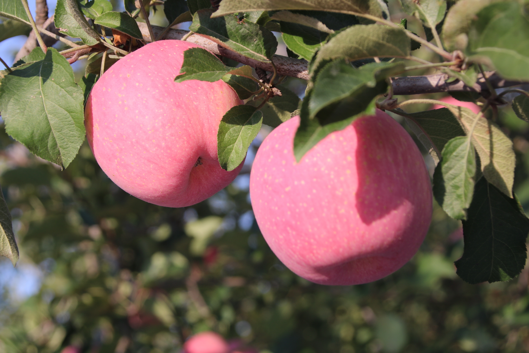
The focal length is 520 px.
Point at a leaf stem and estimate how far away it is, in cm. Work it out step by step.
Position in the image: (430, 65)
Edge pixels: (404, 69), (456, 62)
Size in the image = sqrt((456 - 404)^2 + (69 - 62)^2) = 52 px
True size: about 2.3 cm
Distance = focal length * true size / size in the image = 520 * 2.3 / 52 = 23.0 cm
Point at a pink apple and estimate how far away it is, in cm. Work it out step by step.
Position in the image: (343, 200)
Edge pixels: (253, 203), (430, 197)
Size in the image = sqrt((430 - 253)^2 + (203 - 197)^2) = 177 px
True size: about 9.0 cm
Distance = focal length * true size / size in the image = 520 * 9.0 / 177 = 26.4 cm
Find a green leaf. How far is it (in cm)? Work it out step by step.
Position in the image: (364, 44)
Edge pixels: (318, 52), (408, 38)
Size in the image = sqrt((408 - 318)^2 + (52 - 38)^2) = 91 px
True size: about 3.9 cm
Distance = focal length * true size / size in the image = 520 * 3.9 / 91 = 22.3 cm
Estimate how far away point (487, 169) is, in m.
0.27
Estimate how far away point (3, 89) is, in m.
0.28
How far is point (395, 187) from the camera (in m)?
0.26
